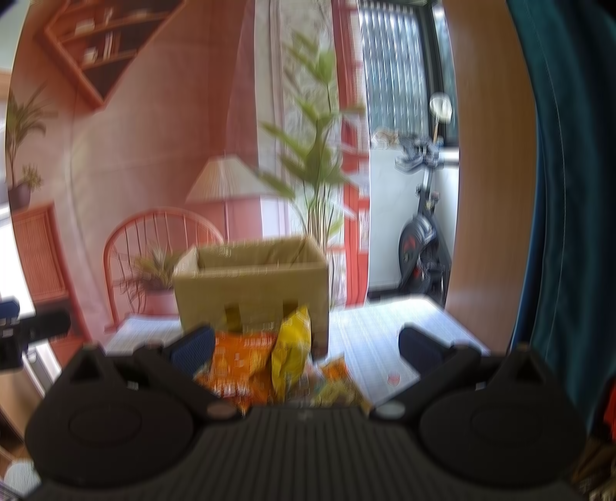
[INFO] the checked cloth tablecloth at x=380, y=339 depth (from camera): 0.647 m.
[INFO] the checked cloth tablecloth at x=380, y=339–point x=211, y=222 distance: 0.573 m.
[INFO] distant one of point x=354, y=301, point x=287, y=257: Point x=354, y=301.
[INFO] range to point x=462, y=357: 0.077 m.
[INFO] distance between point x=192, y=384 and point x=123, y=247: 0.849 m.
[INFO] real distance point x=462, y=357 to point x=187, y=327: 0.554 m.
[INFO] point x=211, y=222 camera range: 0.826 m.
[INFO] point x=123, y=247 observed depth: 0.740 m.
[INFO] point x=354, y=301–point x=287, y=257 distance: 0.452 m.
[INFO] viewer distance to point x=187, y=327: 0.538 m.
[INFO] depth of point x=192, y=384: 0.065 m.
